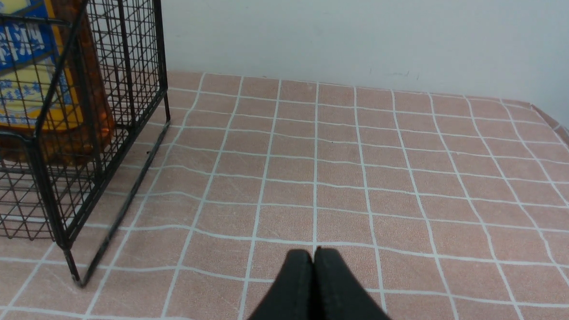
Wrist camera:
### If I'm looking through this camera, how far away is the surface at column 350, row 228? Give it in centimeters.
Approximately 36.9 cm.

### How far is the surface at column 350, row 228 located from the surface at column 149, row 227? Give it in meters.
It comes to 0.166 m.

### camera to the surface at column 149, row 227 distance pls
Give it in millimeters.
Maybe 359 mm.

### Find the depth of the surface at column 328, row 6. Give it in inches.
That's 21.3 in.

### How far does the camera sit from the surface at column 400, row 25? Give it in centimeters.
Roughly 55.3 cm.

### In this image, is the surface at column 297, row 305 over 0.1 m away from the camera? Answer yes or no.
No.

